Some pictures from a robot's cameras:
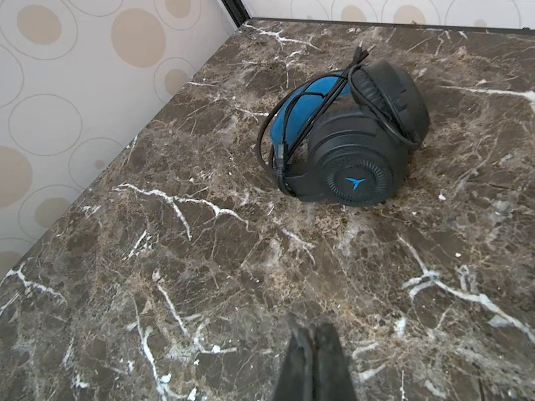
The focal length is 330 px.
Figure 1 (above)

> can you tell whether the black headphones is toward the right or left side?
Right.
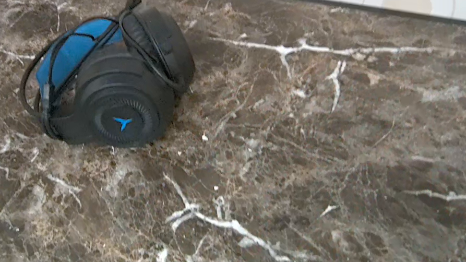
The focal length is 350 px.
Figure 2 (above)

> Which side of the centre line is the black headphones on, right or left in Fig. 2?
Left.
